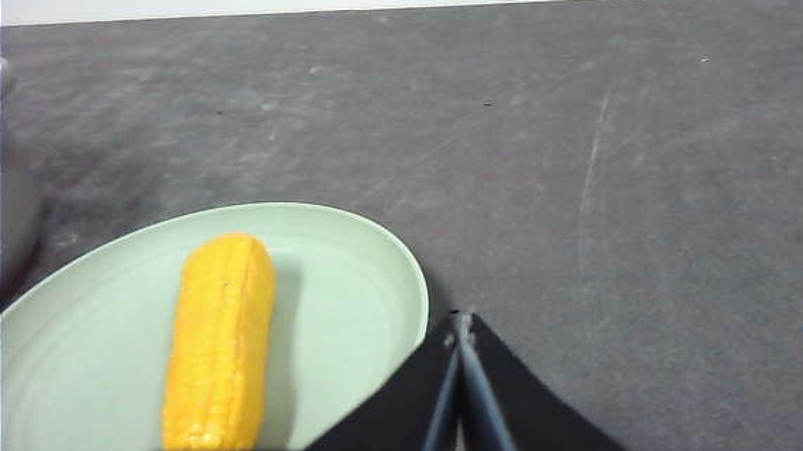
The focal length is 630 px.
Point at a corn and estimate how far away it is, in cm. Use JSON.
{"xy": [214, 406], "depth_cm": 23.1}
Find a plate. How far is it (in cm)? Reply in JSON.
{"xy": [86, 336], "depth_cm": 31.0}
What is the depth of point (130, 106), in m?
0.573
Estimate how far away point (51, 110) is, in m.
0.576
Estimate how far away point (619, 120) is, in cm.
48.0
